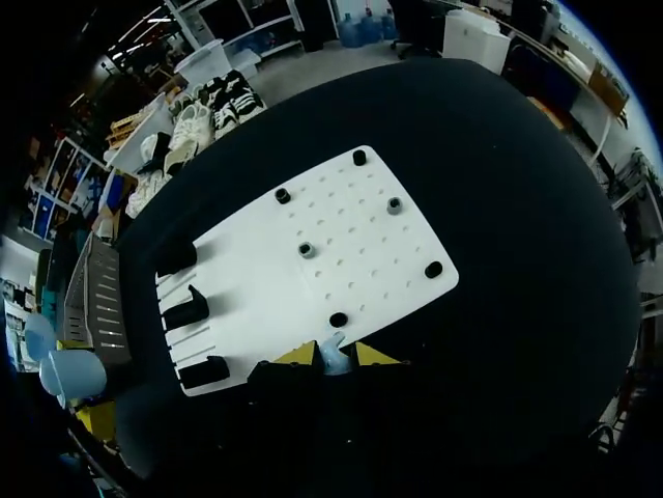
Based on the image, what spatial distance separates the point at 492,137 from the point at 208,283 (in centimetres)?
36.6

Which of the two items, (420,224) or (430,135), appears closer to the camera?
(420,224)

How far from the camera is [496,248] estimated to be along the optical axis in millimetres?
159

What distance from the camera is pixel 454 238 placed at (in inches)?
6.64

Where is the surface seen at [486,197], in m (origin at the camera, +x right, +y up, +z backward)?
(0.148, 0.062, -0.172)

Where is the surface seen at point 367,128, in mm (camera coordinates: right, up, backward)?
(36, 151, -215)

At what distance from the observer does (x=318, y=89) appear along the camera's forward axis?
10.06 inches

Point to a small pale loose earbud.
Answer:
(332, 350)

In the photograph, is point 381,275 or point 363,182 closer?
point 381,275

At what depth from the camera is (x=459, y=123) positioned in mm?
199

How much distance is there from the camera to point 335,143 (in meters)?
0.22

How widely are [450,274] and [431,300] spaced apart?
26 mm

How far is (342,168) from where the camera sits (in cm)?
19.6

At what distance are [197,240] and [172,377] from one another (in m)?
0.17

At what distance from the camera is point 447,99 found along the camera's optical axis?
0.21m

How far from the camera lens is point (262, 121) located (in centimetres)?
25.3

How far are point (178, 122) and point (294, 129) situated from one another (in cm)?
76.8
